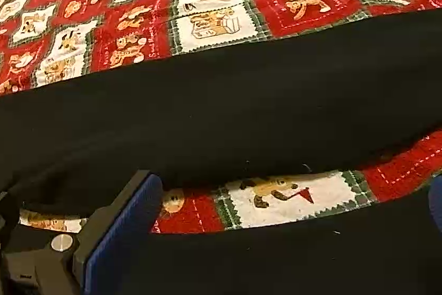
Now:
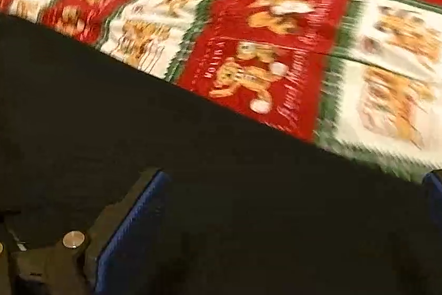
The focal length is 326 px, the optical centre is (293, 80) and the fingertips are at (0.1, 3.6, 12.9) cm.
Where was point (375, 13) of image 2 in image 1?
out of view
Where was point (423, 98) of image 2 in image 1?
[228, 14]
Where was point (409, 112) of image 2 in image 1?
[221, 23]
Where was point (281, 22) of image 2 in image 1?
[136, 20]
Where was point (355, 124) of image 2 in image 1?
[191, 40]
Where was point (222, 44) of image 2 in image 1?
[107, 47]
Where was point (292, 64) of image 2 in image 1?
[149, 34]
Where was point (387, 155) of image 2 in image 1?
[213, 44]
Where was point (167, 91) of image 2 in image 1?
[85, 80]
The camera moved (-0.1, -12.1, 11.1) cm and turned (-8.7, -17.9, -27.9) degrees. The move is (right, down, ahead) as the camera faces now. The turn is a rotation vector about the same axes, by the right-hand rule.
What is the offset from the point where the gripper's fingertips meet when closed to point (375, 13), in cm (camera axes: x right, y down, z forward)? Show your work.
In image 1: out of view, so can't triangulate
Estimated depth ≈ 22.6 cm
Right of the camera ≈ 5.9 cm
Down from the camera ≈ -4.8 cm
From the fingertips = (right, down, depth) - fingertips = (5.9, -4.8, 22.6) - (0.1, 3.6, 12.9) = (5.8, -8.4, 9.7) cm
Is that point where the fingertips would close? no
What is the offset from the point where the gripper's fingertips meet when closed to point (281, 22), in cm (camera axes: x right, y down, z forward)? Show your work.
In image 1: (136, 20)
Lens distortion: too large to triangulate
Estimated depth ≈ 22.1 cm
Right of the camera = (x - centre x) * depth / focal length = (281 - 293) * 22.1 / 326 = -0.8 cm
Down from the camera = (y - centre y) * depth / focal length = (22 - 80) * 22.1 / 326 = -3.9 cm
From the fingertips = (right, down, depth) - fingertips = (-0.8, -3.9, 22.1) - (0.1, 3.6, 12.9) = (-0.9, -7.5, 9.2) cm
Is that point where the fingertips would close? no
